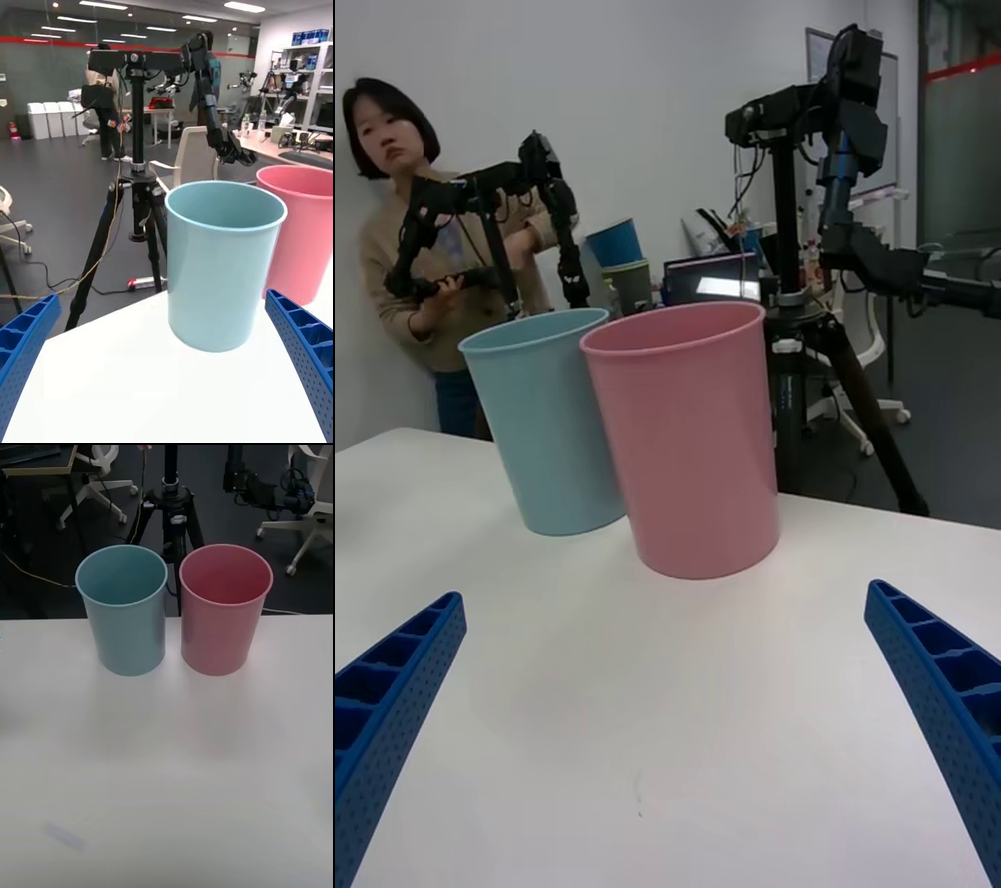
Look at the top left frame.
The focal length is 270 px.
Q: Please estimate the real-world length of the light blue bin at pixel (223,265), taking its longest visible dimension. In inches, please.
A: 10.5 inches.
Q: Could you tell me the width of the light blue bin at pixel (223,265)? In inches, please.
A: 5.6 inches.
